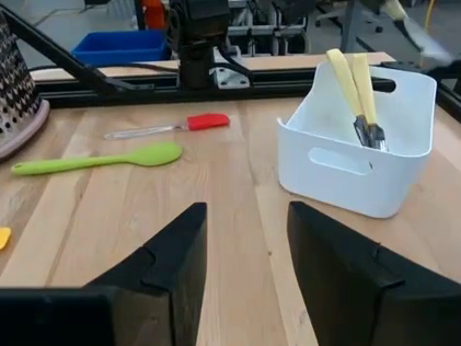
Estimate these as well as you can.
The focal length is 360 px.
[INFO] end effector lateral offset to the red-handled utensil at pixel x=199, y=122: Left by 2.8 cm.
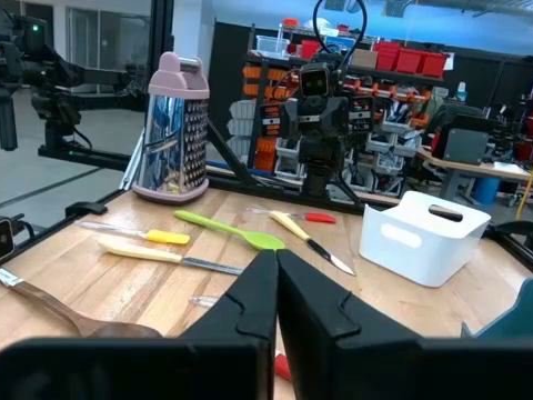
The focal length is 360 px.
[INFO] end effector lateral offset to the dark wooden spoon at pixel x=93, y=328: Left by 14.5 cm.
